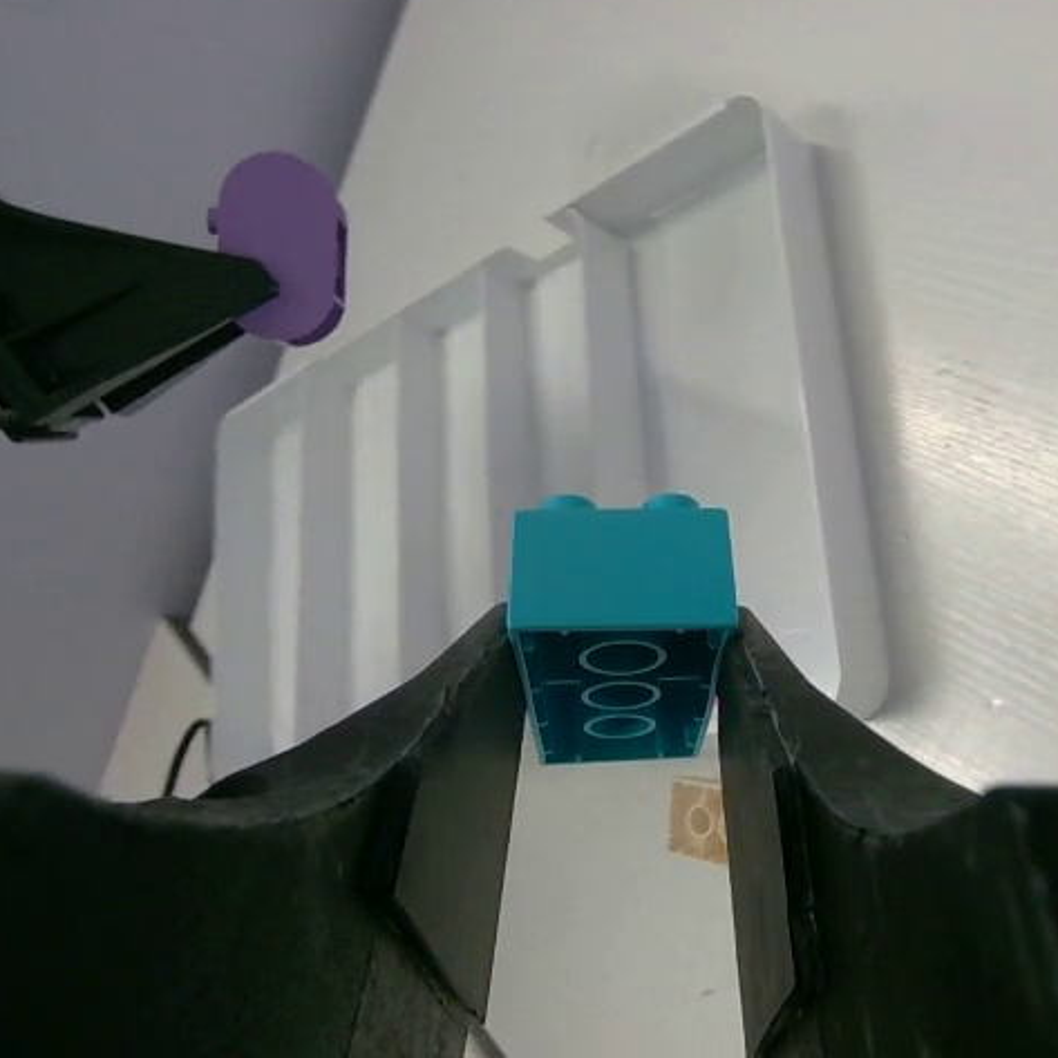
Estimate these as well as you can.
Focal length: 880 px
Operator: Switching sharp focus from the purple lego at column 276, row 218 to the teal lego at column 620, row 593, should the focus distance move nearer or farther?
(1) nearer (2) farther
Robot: 1
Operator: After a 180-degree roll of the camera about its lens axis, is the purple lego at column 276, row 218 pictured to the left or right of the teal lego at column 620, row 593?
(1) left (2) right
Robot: 2
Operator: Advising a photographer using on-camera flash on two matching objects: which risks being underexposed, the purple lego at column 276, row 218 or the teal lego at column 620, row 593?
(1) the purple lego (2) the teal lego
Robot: 1
